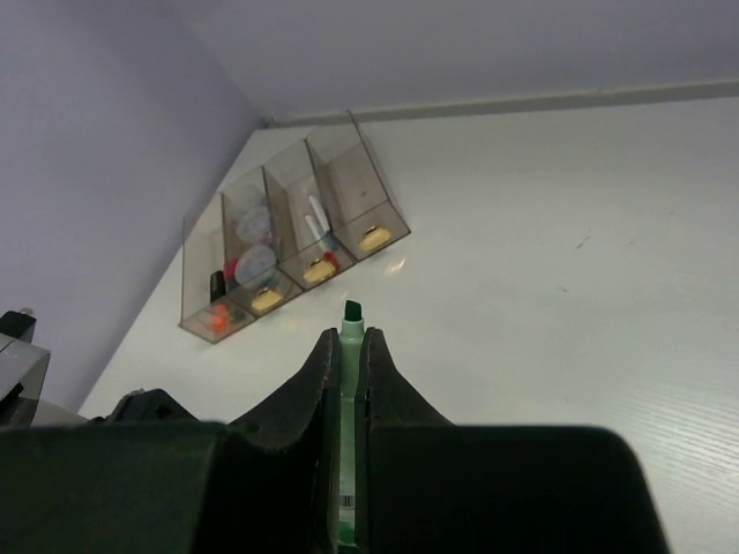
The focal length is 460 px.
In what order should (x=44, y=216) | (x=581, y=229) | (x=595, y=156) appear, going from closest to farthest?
1. (x=581, y=229)
2. (x=595, y=156)
3. (x=44, y=216)

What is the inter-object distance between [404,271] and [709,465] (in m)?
0.329

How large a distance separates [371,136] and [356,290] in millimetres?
271

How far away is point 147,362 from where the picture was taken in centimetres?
67.5

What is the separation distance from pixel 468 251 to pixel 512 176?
0.359 ft

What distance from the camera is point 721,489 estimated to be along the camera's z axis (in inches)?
12.41

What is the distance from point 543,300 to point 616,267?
0.238ft

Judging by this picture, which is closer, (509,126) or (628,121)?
(628,121)

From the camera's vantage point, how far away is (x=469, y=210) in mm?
540

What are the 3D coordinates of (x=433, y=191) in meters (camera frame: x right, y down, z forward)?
(0.078, -0.114, 0.581)

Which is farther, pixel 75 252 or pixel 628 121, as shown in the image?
pixel 75 252

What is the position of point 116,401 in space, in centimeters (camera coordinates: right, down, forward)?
(-37.6, 17.7, 66.4)

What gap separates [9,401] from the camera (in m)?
0.129

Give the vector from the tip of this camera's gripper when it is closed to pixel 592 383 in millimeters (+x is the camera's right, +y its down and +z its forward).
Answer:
(194, 69, 237)

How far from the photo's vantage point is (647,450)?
1.133 feet

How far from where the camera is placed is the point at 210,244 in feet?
2.460

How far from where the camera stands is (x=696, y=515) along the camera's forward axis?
314 mm

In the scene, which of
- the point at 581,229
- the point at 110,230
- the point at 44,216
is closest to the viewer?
the point at 581,229

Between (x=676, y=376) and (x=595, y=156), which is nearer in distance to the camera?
(x=676, y=376)

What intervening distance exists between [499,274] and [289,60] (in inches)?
19.96

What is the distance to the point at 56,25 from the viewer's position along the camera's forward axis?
621mm

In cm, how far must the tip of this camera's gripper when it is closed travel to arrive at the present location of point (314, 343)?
40.6

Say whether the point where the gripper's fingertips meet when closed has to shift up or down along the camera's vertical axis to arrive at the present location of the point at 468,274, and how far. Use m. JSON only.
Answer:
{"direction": "up", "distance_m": 0.026}

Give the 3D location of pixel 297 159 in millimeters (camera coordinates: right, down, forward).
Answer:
(-114, -184, 694)

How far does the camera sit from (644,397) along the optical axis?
36.3 centimetres

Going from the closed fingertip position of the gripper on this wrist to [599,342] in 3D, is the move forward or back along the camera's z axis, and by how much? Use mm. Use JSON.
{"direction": "forward", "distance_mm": 251}

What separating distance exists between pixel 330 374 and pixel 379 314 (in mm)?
422
